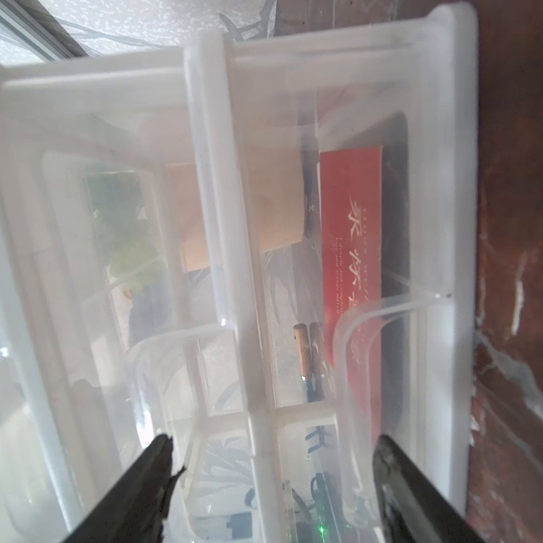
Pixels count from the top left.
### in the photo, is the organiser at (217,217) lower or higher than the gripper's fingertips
The organiser at (217,217) is higher in the photo.

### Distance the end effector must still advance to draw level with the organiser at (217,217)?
19 millimeters along the approach axis.

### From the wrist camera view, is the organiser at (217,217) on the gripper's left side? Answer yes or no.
yes

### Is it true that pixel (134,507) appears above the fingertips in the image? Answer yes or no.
No.

